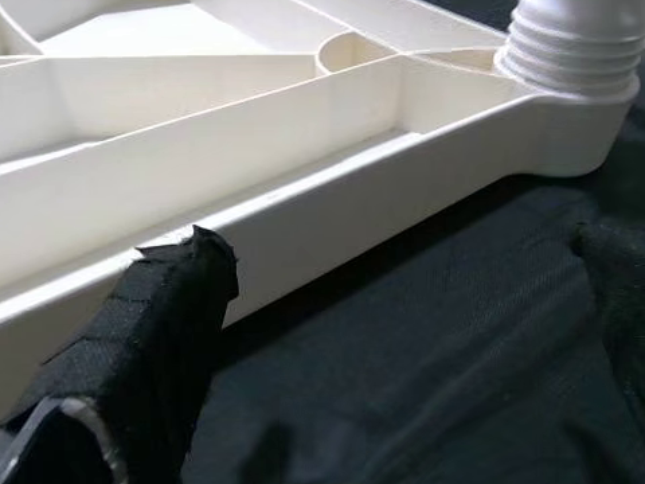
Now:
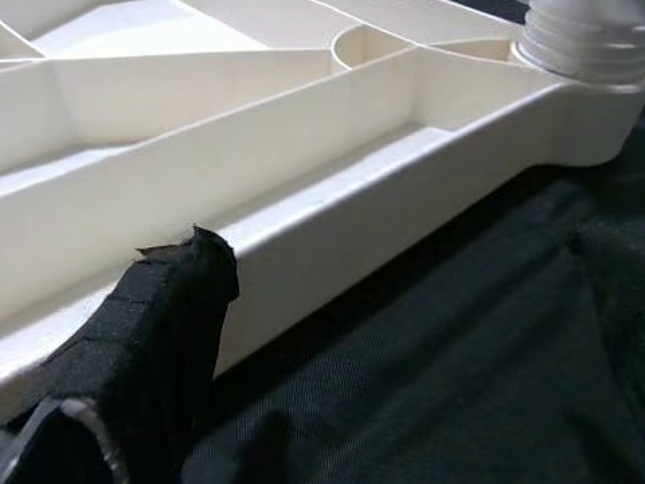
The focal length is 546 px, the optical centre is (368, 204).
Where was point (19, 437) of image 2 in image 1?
on the gripper
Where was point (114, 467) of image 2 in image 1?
on the gripper
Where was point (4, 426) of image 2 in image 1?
on the gripper
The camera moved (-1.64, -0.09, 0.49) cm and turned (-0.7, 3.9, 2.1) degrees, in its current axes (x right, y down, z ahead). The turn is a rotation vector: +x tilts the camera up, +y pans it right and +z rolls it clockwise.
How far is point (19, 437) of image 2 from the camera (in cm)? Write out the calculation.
In image 1: it moves with the camera, so can't triangulate
Estimated depth ~ 5.5 cm
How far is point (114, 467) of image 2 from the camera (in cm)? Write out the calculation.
In image 1: it moves with the camera, so can't triangulate
Estimated depth ~ 6.3 cm
